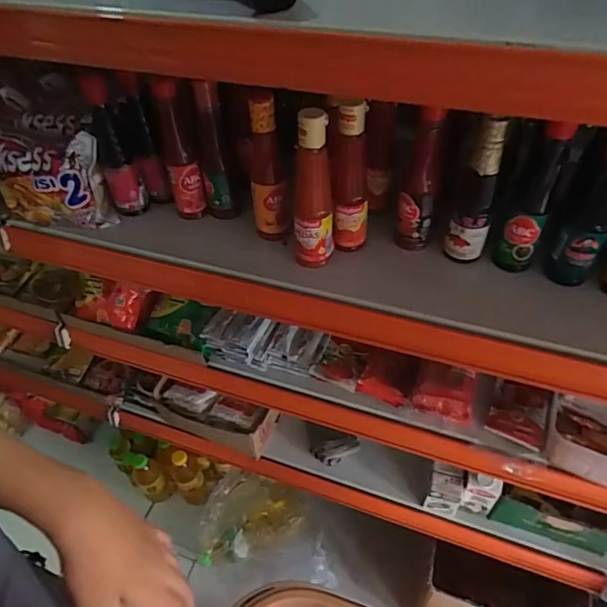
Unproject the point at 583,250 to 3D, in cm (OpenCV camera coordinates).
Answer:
(26.6, -5.0, 44.9)

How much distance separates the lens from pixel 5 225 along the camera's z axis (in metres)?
0.59

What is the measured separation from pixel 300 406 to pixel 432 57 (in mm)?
480

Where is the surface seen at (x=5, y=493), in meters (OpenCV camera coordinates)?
(-0.211, 0.134, 0.334)

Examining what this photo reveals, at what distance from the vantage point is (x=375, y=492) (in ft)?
2.65

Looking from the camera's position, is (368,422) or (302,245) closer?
(302,245)

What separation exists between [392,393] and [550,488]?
0.699 ft

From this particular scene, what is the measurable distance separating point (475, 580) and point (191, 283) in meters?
0.97

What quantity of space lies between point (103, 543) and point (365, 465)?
1.822 feet

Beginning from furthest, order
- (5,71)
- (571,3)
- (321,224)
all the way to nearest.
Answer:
(5,71)
(571,3)
(321,224)

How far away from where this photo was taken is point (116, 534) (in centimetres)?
34.8

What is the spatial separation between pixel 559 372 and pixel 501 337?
0.06 metres

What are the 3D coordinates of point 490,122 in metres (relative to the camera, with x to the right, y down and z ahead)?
(0.158, -0.153, 0.400)

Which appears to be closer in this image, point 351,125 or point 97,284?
point 351,125

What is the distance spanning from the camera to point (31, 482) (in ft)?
1.11

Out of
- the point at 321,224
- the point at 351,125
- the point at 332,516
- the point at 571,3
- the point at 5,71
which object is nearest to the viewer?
the point at 351,125

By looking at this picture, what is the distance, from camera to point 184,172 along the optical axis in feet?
1.75

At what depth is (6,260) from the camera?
810mm

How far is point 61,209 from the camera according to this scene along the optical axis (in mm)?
549

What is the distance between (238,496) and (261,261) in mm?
785

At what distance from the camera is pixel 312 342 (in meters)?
0.65

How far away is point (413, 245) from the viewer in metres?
0.53

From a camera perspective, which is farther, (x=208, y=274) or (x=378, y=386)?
(x=378, y=386)
